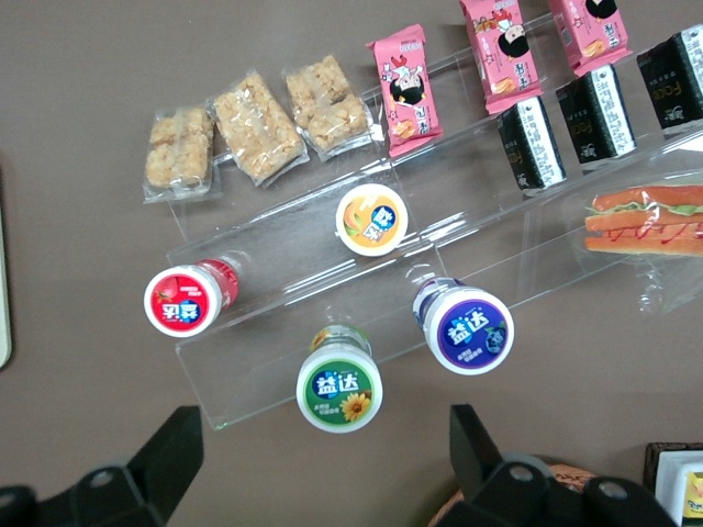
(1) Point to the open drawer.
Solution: not visible
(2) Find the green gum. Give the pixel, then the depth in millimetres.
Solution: (338,384), 267 millimeters
